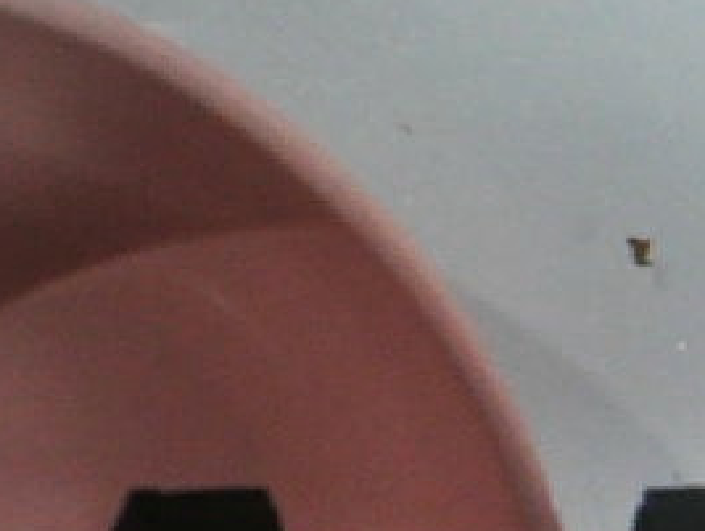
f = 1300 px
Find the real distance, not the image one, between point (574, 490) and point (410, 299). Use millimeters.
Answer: roughly 37 millimetres
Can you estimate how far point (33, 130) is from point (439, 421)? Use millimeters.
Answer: They're about 57 millimetres apart.
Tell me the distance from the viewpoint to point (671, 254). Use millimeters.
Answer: Its depth is about 168 millimetres.
